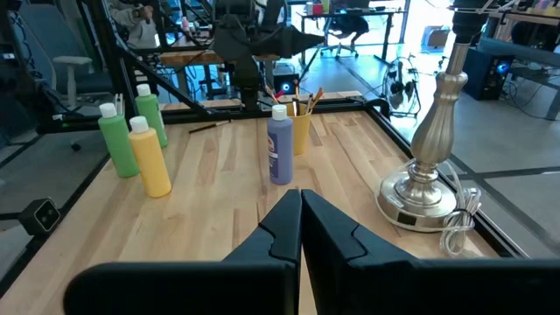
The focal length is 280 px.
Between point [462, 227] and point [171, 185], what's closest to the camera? point [462, 227]
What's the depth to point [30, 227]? 18.2 inches
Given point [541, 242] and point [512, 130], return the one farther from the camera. point [512, 130]
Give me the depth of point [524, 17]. 107.0 inches
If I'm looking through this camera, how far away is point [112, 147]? 23.4 inches
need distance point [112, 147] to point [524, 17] 145.6 inches
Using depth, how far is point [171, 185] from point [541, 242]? 71.8 inches
